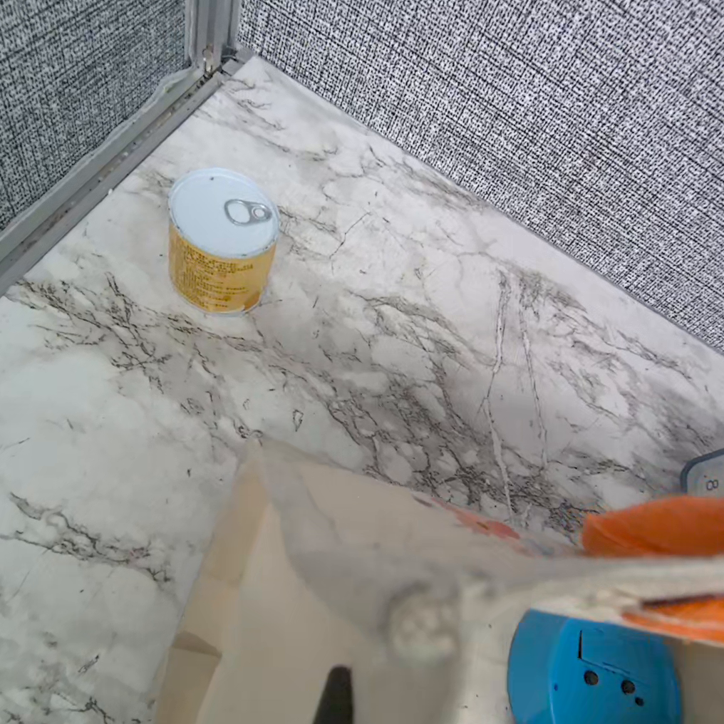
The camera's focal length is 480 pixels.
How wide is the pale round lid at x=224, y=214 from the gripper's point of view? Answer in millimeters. Around 73 mm across.
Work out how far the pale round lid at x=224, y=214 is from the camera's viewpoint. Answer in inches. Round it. The pale round lid at x=224, y=214 sits about 13 in away.
